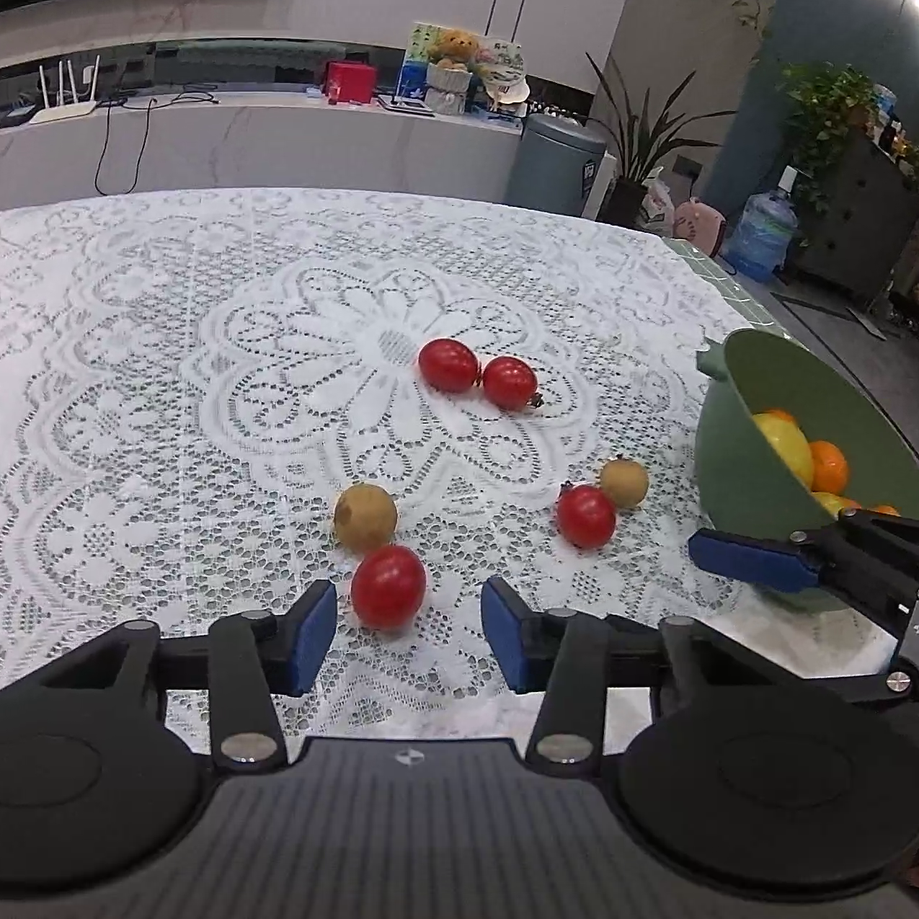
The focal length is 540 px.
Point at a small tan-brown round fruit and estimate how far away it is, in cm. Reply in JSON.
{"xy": [363, 514], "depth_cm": 21.8}
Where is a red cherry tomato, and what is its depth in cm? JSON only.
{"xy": [388, 588], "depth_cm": 19.3}
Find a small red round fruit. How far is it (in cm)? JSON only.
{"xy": [447, 364], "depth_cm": 30.0}
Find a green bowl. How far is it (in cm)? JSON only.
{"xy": [748, 491], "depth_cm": 22.7}
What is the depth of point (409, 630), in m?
0.21
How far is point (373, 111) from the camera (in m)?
1.30
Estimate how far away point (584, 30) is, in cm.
138.1
